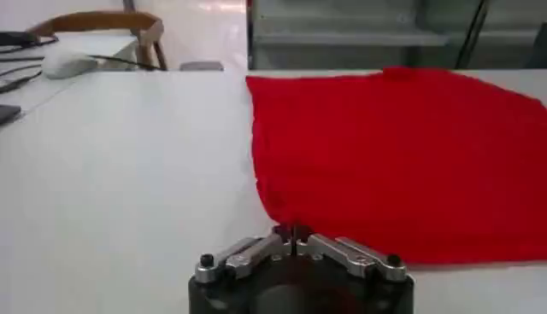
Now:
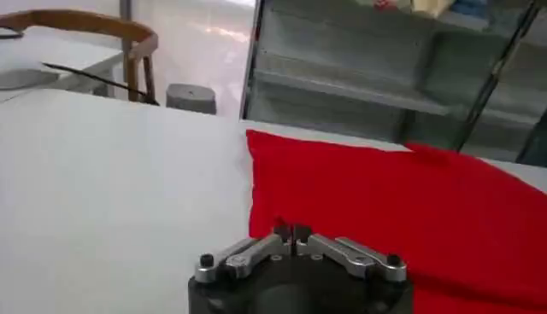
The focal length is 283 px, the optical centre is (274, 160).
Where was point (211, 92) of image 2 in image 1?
[219, 65]
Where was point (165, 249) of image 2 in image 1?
[198, 145]
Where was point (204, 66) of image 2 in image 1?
[209, 43]
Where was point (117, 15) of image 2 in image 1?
[121, 9]
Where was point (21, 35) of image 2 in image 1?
[57, 39]
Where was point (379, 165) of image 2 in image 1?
[355, 87]
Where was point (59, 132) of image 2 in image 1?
[113, 97]
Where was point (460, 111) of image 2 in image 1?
[458, 38]
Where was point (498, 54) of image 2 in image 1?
out of view
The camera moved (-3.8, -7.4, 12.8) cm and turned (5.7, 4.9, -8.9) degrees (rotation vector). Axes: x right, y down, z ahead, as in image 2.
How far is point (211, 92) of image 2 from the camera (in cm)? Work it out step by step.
Same point in image 1: (219, 65)
Lens distortion: small
With the camera's turn undone = (219, 65) rotated by (-5.7, -4.9, 8.9) degrees = (209, 85)
Disparity in y = 85 - 92 = -7 px, too small to triangulate
Estimated depth ≈ 153.0 cm
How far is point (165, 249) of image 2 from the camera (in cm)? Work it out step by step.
Same point in image 1: (198, 145)
Lens distortion: small
With the camera's turn undone = (198, 145) rotated by (-5.7, -4.9, 8.9) degrees = (173, 159)
Disparity in y = 159 - 249 = -90 px
Pixels from centre = 159 - 160 = -1 px
Depth = (focal length · move down - pixels from centre · move ahead) / disparity = (283 · (-7.4) - (-1) · 12.8) / (-90) = (-2094.2 - (-12.8)) / (-90) = -2081.4 / (-90) = 23.1 cm
